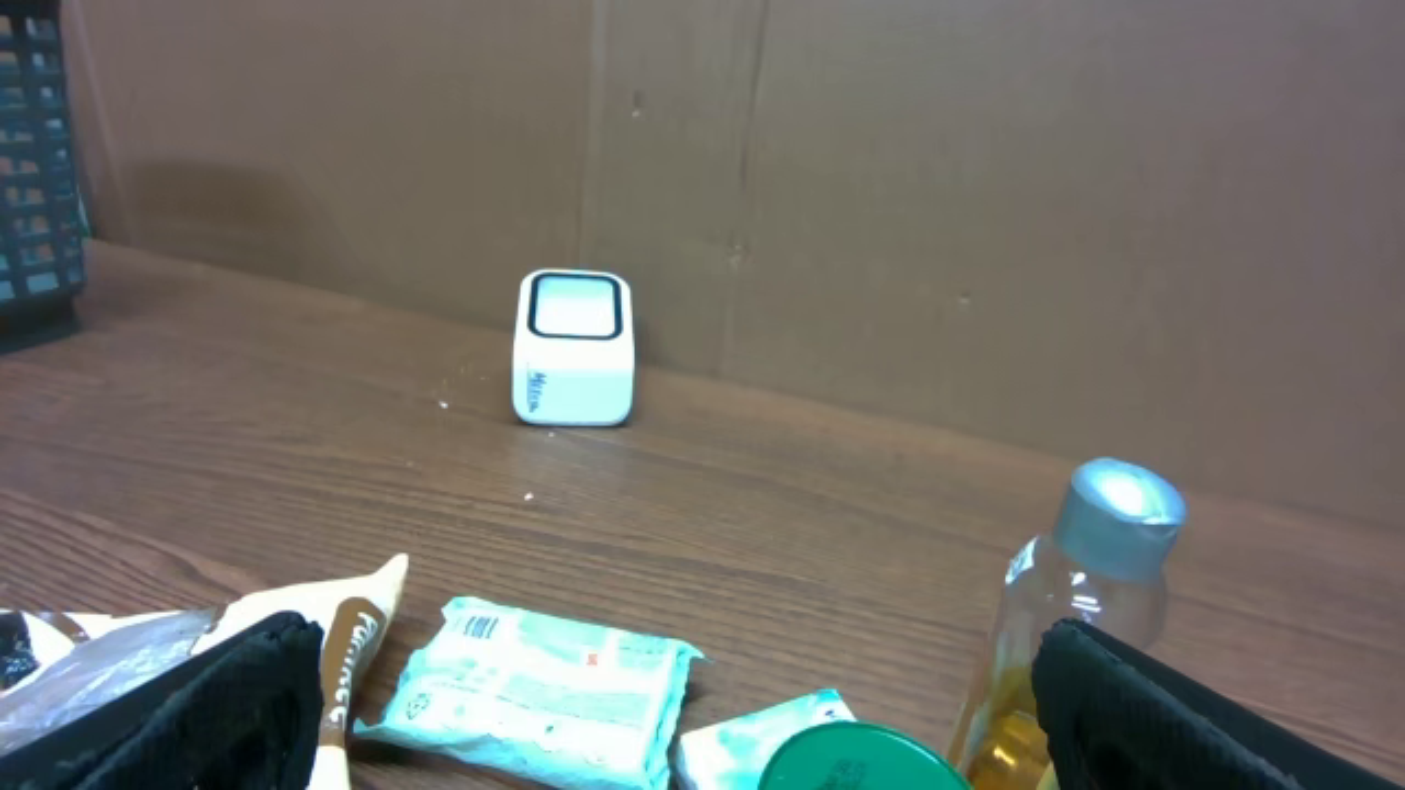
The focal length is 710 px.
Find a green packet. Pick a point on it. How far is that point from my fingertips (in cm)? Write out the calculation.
Where the fingertips would meet: at (694, 653), depth ≈ 9.5 cm
Green packet: at (538, 694), depth ≈ 28.5 cm
Forward = object depth − fingertip depth = 28.5 − 9.5 = 19.0 cm
Right of the fingertips ≈ -6.3 cm
Down from the fingertips ≈ 8.7 cm
Total distance = √(forward² + right² + down²) = √(19.0² + (-6.3)² + 8.7²) = 21.8 cm
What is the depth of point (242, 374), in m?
0.569
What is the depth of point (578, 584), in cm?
38.6
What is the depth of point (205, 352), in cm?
59.5
